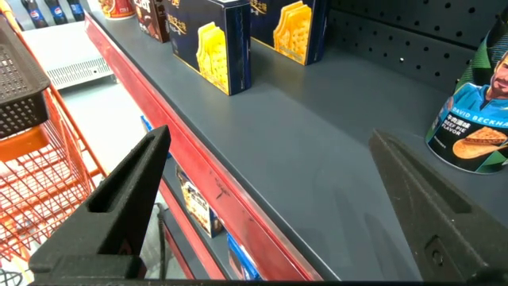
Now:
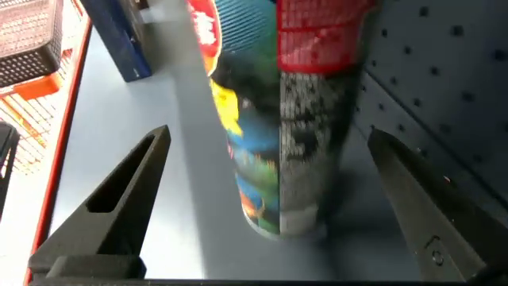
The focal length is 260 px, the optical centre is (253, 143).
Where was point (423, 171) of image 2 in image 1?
on the gripper
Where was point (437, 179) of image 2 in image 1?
on the gripper
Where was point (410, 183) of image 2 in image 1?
on the gripper
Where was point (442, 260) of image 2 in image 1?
on the gripper
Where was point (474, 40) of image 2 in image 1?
out of view
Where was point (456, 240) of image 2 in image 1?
on the gripper
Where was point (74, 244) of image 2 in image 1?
on the gripper
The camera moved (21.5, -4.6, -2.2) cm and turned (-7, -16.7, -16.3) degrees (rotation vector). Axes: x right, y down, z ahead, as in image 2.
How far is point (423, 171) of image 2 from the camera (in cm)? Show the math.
Match in image 1: it moves with the camera, so can't triangulate
Estimated depth ≈ 8.9 cm
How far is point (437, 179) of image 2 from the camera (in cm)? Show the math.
Match in image 1: it moves with the camera, so can't triangulate
Estimated depth ≈ 8.6 cm
